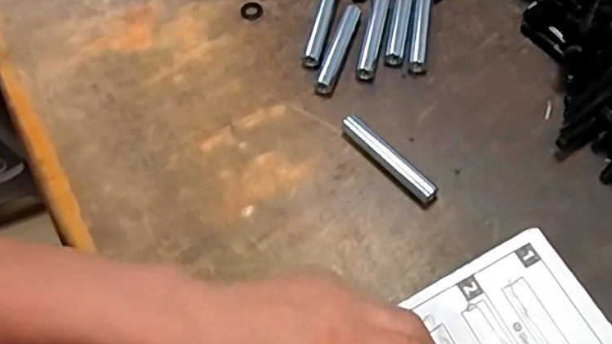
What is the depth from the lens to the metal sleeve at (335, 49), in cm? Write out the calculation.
Edge pixels: (355, 4), (320, 94)
Actual span across the line of sight ≈ 8.0 cm
Span in the image = √((355 − 320)² + (94 − 4)²) = 97 px
Focal length ≈ 570 px
Distance = focal length × actual span ÷ span in the image = 570 × 8.0 ÷ 97 = 47.0 cm
